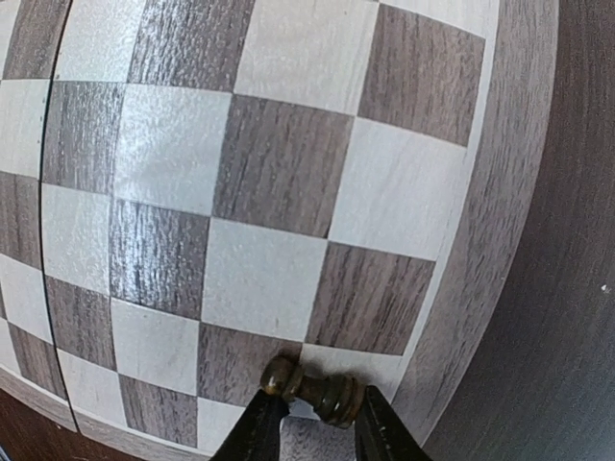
Query: Is the spot at pixel (310, 52) nearer to the camera than the spot at pixel (544, 386), or the other way round?
Result: The spot at pixel (310, 52).
Query: How far are the board @ (270, 192) and the spot at pixel (550, 209) from each other? No need to be exact.
Result: Somewhere around 11 centimeters.
Query: What's the depth to the board @ (270, 192)? No need to be exact.
Result: I'd say 8 centimeters.
Query: At what distance from the camera does the spot at pixel (177, 68) appear? No need to be exact.
Result: I'd estimate 7 centimeters.
Query: The spot at pixel (294, 30) vs the spot at pixel (550, 209), which is nearer the lens?
Result: Going with the spot at pixel (294, 30).
Query: Which one is more in the foreground, the spot at pixel (560, 328) or the spot at pixel (381, 138)?
Result: Should be the spot at pixel (381, 138).
